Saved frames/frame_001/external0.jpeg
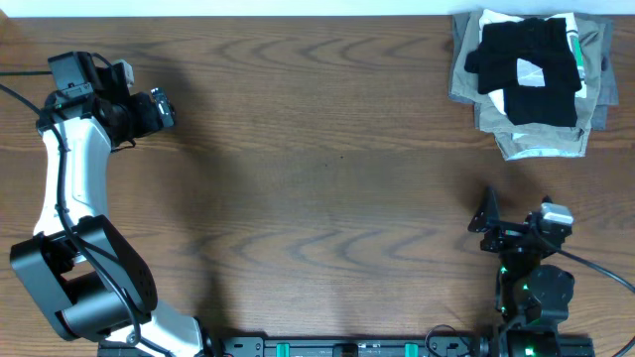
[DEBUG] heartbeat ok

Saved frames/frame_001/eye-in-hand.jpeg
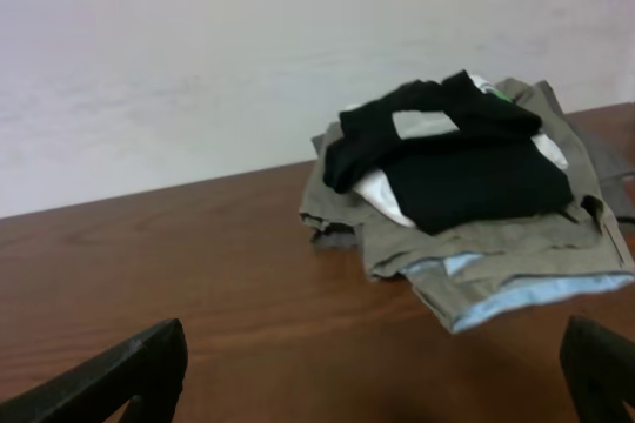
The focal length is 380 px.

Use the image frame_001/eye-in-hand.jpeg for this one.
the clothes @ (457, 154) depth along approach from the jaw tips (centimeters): 26.0
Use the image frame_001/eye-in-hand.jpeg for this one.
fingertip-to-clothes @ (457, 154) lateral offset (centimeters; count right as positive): +7.5
